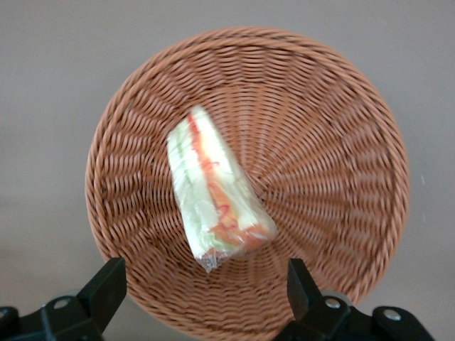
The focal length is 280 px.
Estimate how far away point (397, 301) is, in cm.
31.5
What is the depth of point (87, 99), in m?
0.300
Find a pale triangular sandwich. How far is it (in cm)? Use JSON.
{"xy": [213, 194], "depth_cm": 18.9}
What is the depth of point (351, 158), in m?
0.278
